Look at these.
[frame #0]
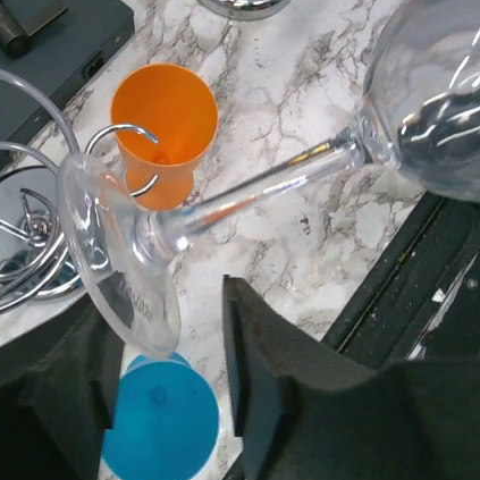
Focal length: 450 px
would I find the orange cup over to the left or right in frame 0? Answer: Left.
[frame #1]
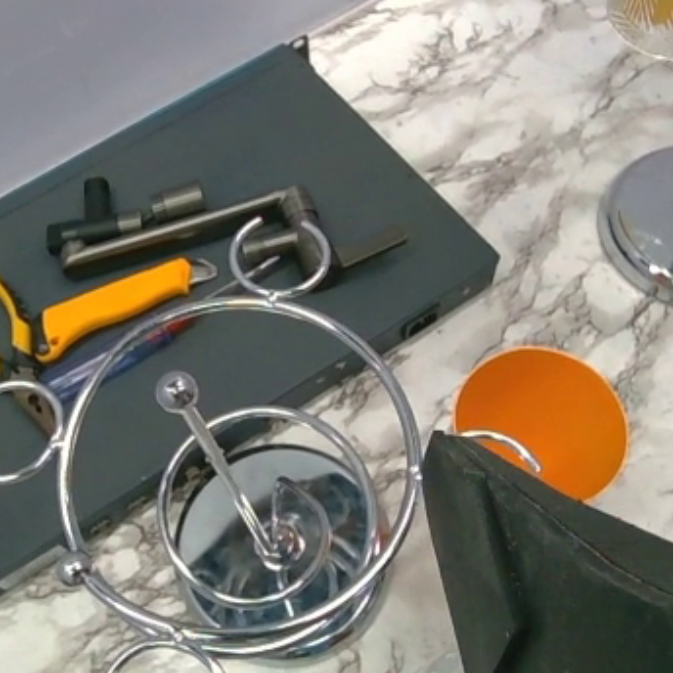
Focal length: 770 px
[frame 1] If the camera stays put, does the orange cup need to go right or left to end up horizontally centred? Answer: Left.
